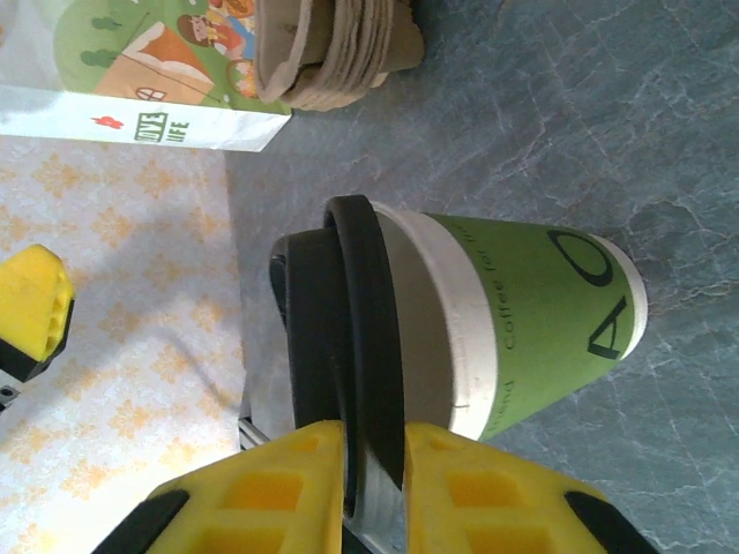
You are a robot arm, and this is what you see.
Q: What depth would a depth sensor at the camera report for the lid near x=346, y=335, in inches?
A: 3.8
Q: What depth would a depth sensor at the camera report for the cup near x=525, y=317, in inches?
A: 4.9
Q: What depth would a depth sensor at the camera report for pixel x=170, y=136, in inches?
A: 17.6
